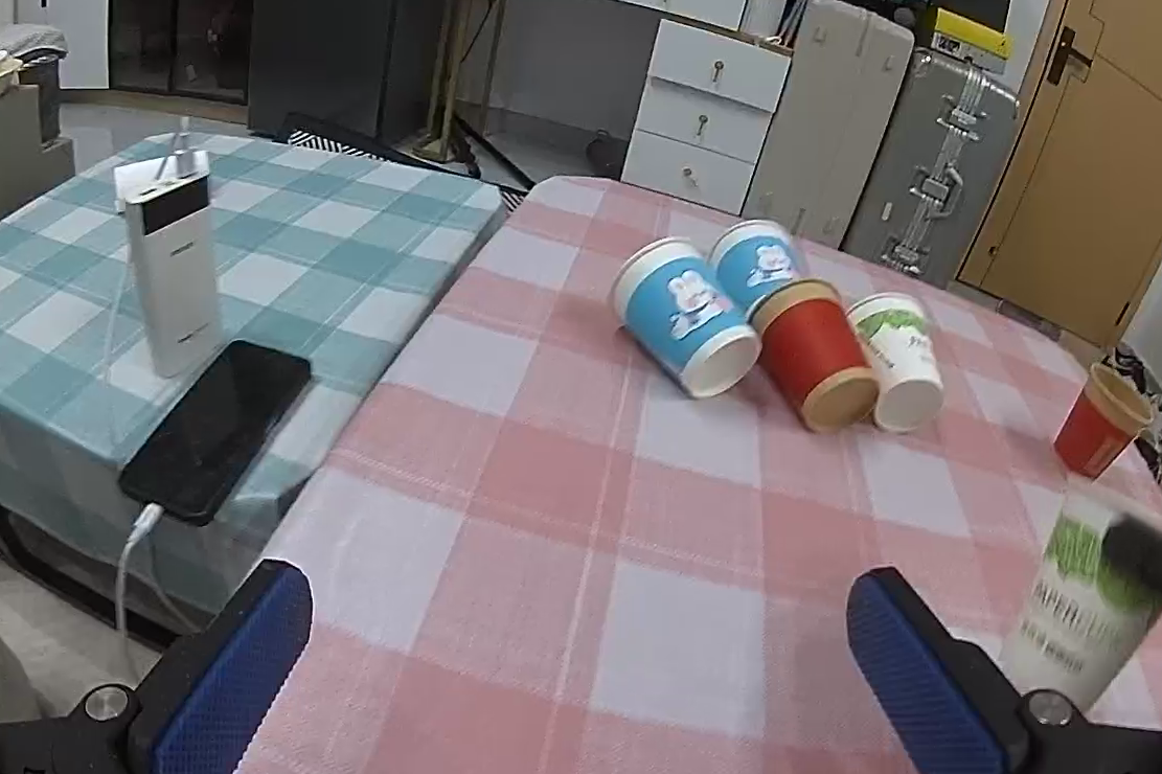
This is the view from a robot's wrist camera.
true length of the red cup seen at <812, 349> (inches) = 4.0
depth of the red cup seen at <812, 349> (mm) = 399
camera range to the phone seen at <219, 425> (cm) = 40.8
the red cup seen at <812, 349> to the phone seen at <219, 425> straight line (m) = 0.411
